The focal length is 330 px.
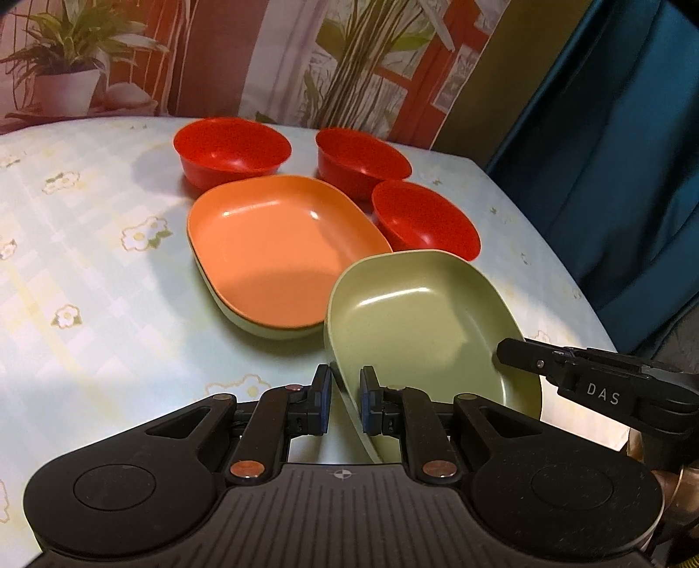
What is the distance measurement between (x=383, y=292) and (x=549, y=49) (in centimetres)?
68.9

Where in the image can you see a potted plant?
(66, 66)

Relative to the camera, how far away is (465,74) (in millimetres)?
452

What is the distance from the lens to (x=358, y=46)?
0.40 m

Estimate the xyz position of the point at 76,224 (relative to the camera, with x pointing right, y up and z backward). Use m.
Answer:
(-0.215, 0.053, -0.196)

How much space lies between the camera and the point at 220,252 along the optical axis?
0.22 metres

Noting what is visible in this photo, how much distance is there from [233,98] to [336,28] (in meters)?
0.19

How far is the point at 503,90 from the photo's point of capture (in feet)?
1.69

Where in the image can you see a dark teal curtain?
(621, 153)

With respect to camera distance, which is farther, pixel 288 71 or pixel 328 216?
pixel 288 71

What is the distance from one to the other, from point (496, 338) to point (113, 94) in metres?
0.59

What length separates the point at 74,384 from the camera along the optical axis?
130 mm

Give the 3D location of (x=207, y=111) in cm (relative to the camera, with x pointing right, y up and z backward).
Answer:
(-21.5, 28.8, -43.6)

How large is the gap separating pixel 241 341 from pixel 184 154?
17.8 cm

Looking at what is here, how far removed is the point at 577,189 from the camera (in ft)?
1.34

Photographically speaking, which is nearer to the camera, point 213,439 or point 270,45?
point 213,439

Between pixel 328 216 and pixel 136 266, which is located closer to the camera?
pixel 136 266

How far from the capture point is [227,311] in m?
0.17

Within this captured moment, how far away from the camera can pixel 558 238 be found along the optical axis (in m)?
0.45
